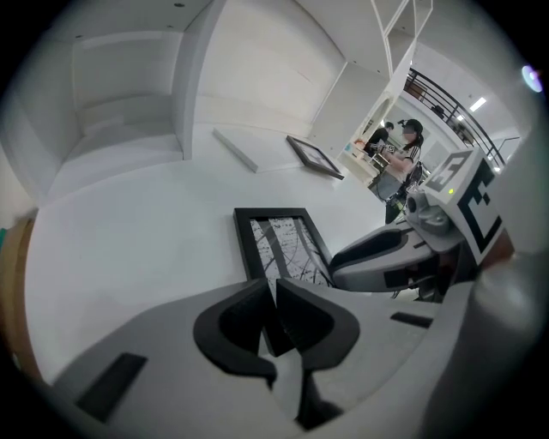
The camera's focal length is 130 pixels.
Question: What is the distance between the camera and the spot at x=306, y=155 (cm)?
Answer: About 36.6 cm.

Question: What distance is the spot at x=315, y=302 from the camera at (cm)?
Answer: About 6.5 cm.

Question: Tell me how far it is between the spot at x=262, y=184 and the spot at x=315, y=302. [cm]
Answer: About 19.5 cm.

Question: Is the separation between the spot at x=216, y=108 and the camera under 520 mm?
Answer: Yep.

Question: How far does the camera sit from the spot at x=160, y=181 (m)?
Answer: About 0.143 m.

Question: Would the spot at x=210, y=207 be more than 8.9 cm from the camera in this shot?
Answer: Yep.

